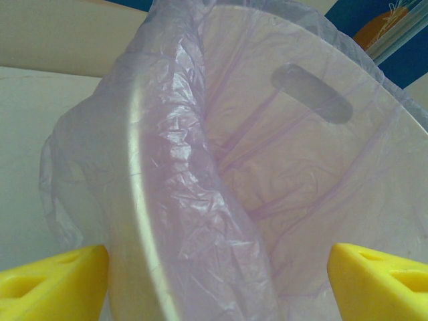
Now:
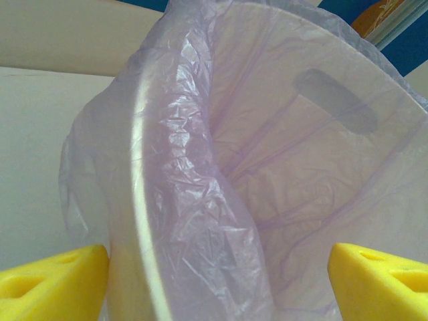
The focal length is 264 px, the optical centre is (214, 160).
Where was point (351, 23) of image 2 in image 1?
[355, 33]
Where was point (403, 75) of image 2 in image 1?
[403, 86]
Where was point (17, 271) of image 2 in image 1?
on the gripper
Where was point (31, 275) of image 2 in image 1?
on the gripper
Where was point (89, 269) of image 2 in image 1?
on the gripper
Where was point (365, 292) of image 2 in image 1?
on the gripper
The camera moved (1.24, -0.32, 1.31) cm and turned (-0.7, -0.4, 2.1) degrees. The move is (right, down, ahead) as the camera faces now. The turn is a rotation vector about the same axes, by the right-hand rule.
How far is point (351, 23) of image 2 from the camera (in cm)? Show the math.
Match in image 1: (355, 33)
Lens distortion: small
With the camera's turn undone = (355, 33) rotated by (0.7, 0.4, -2.1) degrees = (353, 23)
Disparity in x = 353 - 351 = 2 px, too small to triangulate
Depth ≈ 61.5 cm
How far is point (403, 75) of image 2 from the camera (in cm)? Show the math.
Match in image 1: (403, 86)
Lens distortion: small
With the camera's turn undone = (403, 86) rotated by (0.7, 0.4, -2.1) degrees = (404, 75)
Disparity in x = 404 - 403 = 1 px, too small to triangulate
Depth ≈ 67.2 cm
